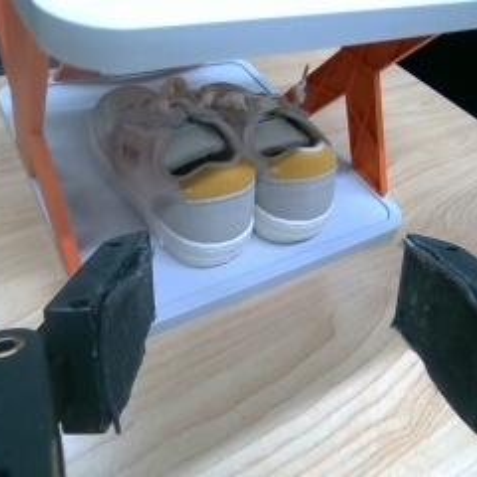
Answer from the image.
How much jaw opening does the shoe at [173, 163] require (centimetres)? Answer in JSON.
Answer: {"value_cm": 7.8}
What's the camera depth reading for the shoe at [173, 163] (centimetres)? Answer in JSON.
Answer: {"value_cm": 26.5}
